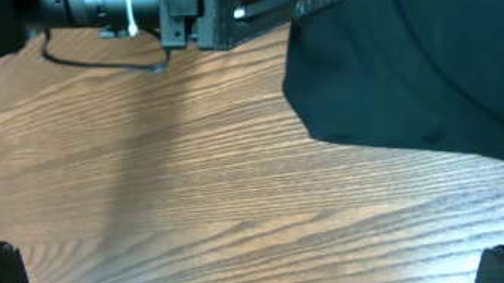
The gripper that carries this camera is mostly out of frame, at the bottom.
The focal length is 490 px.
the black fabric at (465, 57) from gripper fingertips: 0.224 m
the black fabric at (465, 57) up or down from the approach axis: down
